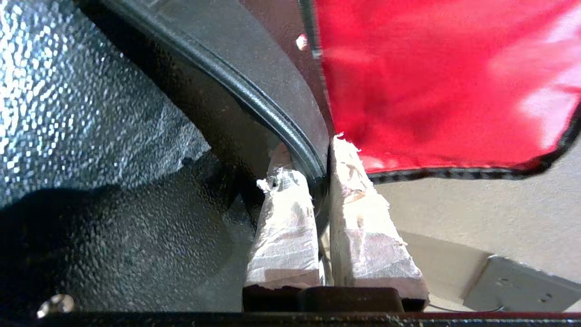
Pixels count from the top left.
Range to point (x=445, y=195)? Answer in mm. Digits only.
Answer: 342
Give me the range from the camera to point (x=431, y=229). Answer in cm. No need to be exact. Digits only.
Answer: 40
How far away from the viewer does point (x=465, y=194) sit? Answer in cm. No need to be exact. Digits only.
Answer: 33
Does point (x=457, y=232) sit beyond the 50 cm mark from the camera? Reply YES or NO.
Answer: NO
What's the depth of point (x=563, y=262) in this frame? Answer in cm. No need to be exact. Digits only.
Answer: 34
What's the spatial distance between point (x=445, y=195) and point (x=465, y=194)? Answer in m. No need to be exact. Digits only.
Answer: 0.02
